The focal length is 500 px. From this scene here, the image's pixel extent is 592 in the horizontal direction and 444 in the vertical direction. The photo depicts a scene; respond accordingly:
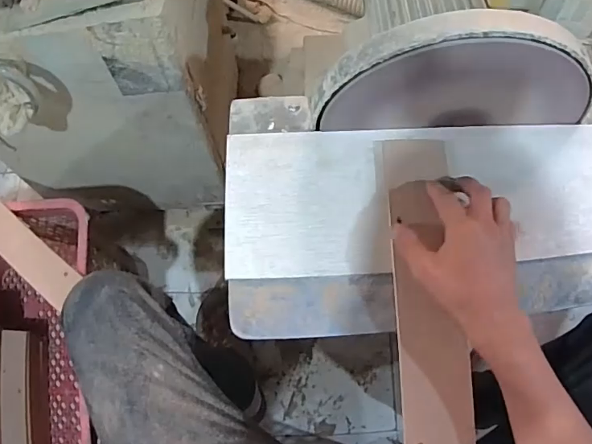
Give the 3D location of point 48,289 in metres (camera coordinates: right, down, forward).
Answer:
(-0.384, 0.111, 0.698)

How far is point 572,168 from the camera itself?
1.605ft

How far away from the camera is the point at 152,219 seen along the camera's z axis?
3.527ft

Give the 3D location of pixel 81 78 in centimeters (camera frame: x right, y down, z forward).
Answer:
(-29.9, -18.9, 61.4)

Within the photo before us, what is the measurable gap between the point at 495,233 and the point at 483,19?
186mm

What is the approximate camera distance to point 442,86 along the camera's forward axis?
17.47 inches

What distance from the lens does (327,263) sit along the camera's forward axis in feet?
1.543

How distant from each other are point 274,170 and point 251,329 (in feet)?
0.524

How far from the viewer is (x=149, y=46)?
564mm

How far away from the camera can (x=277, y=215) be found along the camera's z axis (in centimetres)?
48.4

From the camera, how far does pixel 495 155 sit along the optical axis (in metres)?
0.494

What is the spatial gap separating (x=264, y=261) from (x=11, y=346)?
750 millimetres

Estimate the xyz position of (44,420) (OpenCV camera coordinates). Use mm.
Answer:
(-540, 432, 898)

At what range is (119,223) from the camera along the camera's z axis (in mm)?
1083

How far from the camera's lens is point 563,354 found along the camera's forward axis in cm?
50.9
